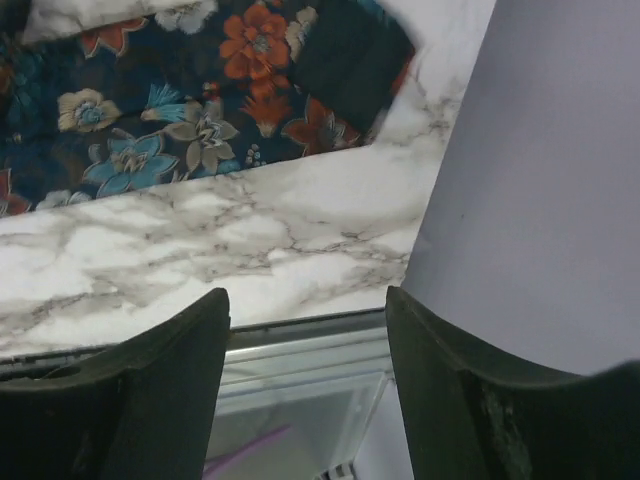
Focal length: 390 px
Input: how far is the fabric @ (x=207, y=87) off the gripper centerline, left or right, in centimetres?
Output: 4.8 cm left
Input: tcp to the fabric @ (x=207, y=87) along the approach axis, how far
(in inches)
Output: Around 3.7 in
